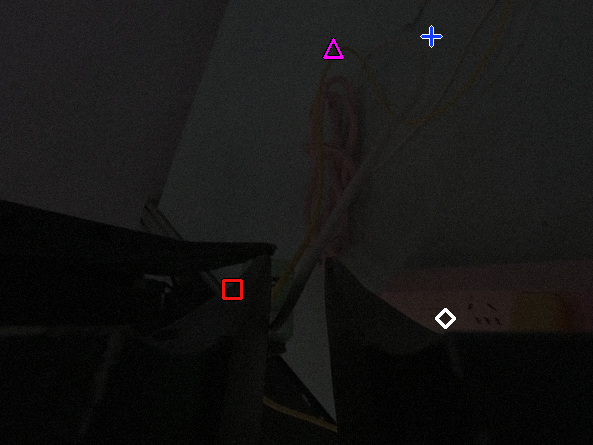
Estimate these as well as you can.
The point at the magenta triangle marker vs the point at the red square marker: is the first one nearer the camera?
no
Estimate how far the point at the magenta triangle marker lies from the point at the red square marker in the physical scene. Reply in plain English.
Somewhere around 39.7 cm.
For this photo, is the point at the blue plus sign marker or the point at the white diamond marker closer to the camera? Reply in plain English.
The point at the white diamond marker, I think.
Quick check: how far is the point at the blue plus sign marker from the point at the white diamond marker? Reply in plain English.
Roughly 25.2 cm.
